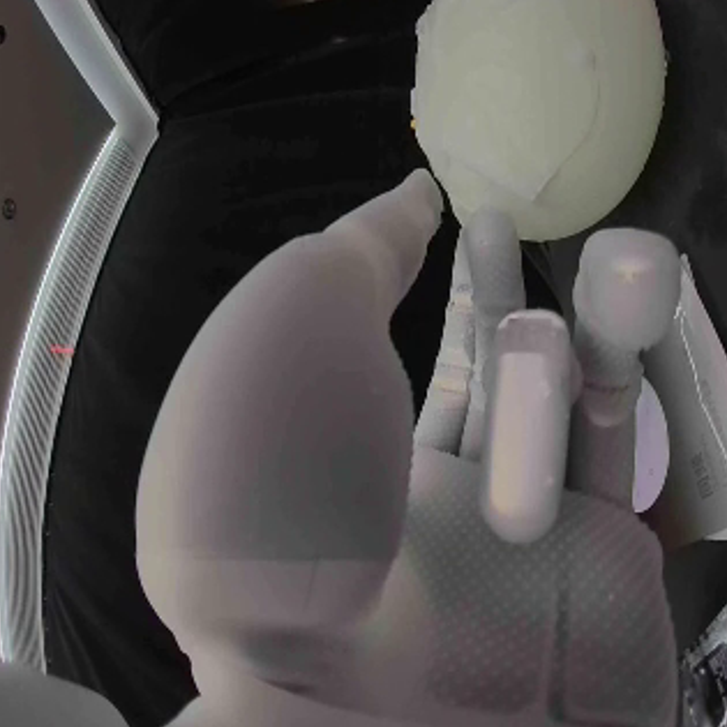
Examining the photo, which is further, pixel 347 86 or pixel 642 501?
pixel 347 86

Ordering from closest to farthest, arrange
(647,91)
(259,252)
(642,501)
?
(647,91) < (642,501) < (259,252)

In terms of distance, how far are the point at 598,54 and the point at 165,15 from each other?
6.176ft

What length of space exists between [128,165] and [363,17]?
1.419 metres

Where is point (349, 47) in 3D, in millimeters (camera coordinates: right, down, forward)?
(-89, -1169, 1153)

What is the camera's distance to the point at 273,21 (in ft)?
3.502

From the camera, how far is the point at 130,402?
911mm

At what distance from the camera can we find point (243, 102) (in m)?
1.250

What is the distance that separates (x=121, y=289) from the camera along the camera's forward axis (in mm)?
1117

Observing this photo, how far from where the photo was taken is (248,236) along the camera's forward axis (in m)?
0.985

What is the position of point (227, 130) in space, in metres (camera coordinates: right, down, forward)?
(-0.668, -0.857, 1.240)

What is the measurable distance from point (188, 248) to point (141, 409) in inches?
19.71

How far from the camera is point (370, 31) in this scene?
1075 millimetres

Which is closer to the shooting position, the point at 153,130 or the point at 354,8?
the point at 354,8

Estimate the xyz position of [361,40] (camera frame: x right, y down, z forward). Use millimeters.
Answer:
(-34, -1178, 1121)

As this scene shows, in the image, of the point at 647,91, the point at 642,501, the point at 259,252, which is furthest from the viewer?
the point at 259,252

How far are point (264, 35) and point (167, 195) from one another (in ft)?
2.520

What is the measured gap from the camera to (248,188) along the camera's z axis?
106.5 centimetres

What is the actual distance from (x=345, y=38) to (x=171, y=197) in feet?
3.268

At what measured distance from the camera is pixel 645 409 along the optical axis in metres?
0.157

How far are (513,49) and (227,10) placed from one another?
5.455 feet

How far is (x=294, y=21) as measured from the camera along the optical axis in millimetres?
1069
